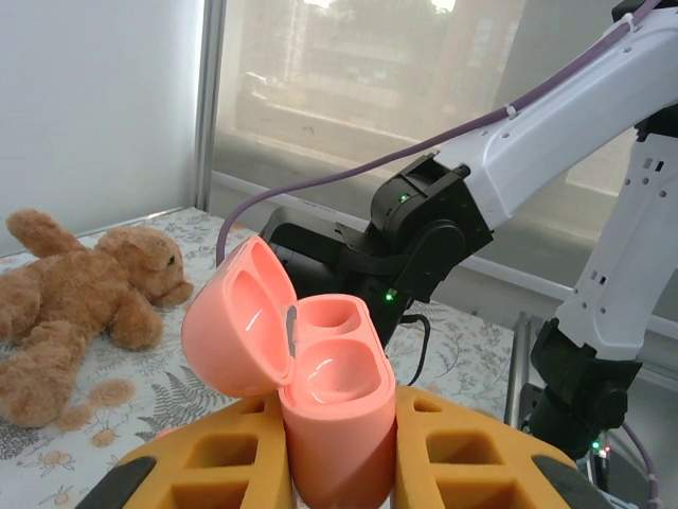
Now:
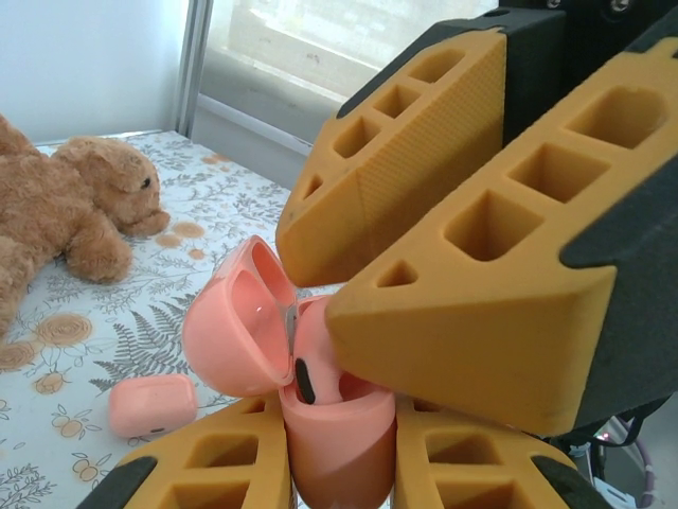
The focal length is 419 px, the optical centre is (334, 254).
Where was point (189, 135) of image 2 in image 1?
[206, 209]
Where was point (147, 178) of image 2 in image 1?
[172, 256]
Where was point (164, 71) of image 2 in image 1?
[181, 155]
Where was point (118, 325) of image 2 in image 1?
[155, 385]
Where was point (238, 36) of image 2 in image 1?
[242, 119]
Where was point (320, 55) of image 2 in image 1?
[314, 127]
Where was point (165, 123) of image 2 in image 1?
[185, 200]
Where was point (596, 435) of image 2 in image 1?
[598, 447]
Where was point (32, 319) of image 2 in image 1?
[86, 386]
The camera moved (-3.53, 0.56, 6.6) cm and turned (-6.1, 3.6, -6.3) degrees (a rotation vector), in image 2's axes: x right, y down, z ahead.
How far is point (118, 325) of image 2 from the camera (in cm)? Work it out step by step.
Match in image 1: (155, 385)
Lens distortion: small
Corrected for the turn = (155, 385) rotated by (6.1, -3.6, 6.3) degrees = (117, 319)
Disparity in y = 319 - 325 = -6 px, too small to triangulate
Depth ~ 37.1 cm
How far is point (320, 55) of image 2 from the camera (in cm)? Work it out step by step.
Match in image 1: (314, 127)
Lens distortion: small
Corrected for the turn = (314, 127) rotated by (6.1, -3.6, 6.3) degrees = (303, 73)
Disparity in y = 73 - 55 = 18 px
Pixels from centre = 73 - 254 = -181 px
Depth = (focal length * move down - pixels from centre * move ahead) / disparity = (419 * 0.56 - (-181) * 6.6) / 18 = (234.64 - (-1194.6)) / 18 = 1429.24 / 18 = 79.4 cm
